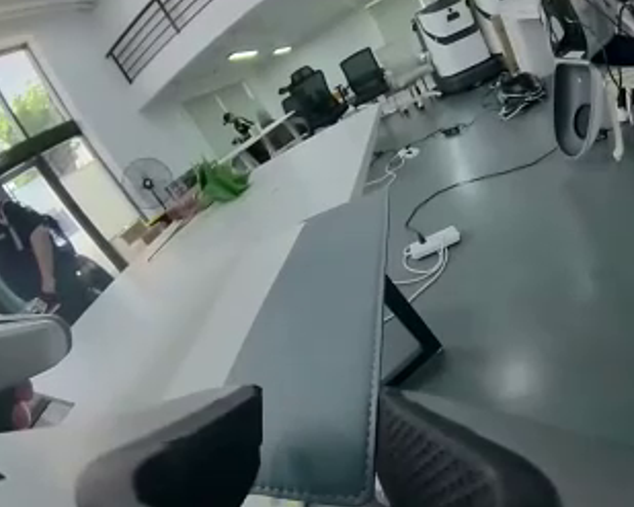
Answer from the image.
Query: The spot at <169, 107> is how far from the camera? Use a full sentence.
Result: The range from the camera to the spot at <169, 107> is 5.34 m.
Query: quick q: the spot at <487, 62> under 6 m from the cam? True or false?
Result: True.
Query: Which has the lower depth value, the spot at <472, 19> or the spot at <411, 245>? Use a full sentence.
Result: Looking at the spot at <472, 19> and the spot at <411, 245>, what sits nearer the lens is the spot at <411, 245>.
Query: What is the distance between the camera and the spot at <152, 79>? Use a full sentence.
Result: Looking through the camera, the spot at <152, 79> is about 4.51 m away.
Query: please estimate depth for the spot at <154, 85>
Use a full sentence.
Result: From where the picture was taken, the spot at <154, 85> is about 4.57 m away.
